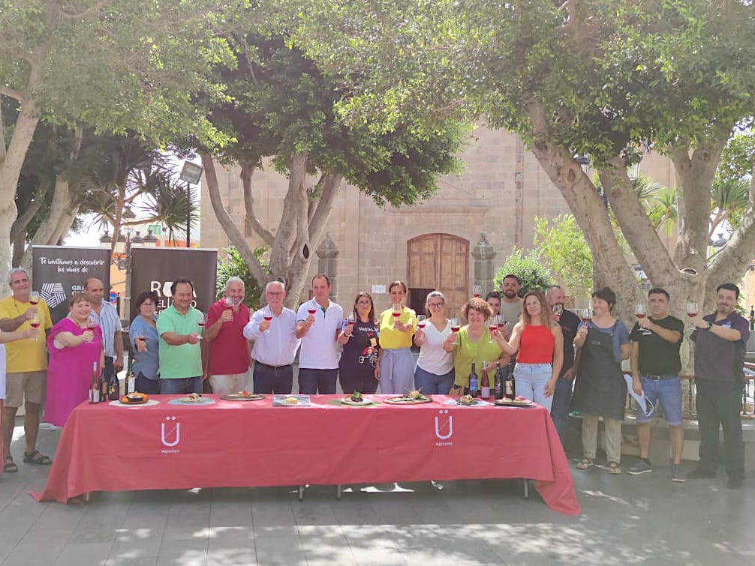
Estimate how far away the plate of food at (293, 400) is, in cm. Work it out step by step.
Opposite edges: (272, 400), (310, 400)
Actual size ≈ 29.8 cm
Apparent size = 310 - 272 = 38 px
Focal length ≈ 720 px
Depth = focal length × actual size / apparent size = 720 × 29.8 / 38 = 564.6 cm
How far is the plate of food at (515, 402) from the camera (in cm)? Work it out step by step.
Opposite edges: (493, 401), (533, 404)
Actual size ≈ 32.3 cm
Apparent size = √((533 - 493)² + (404 - 401)²) = 40 px
Depth = focal length × actual size / apparent size = 720 × 32.3 / 40 = 581.4 cm
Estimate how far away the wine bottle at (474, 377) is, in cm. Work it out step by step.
Opposite edges: (472, 362), (476, 397)
Actual size ≈ 29.8 cm
Apparent size = √((476 - 472)² + (397 - 362)²) = 35 px
Depth = focal length × actual size / apparent size = 720 × 29.8 / 35 = 613.0 cm
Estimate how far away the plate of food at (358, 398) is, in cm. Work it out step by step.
Opposite edges: (339, 401), (373, 401)
Actual size ≈ 26.8 cm
Apparent size = 373 - 339 = 34 px
Depth = focal length × actual size / apparent size = 720 × 26.8 / 34 = 567.5 cm
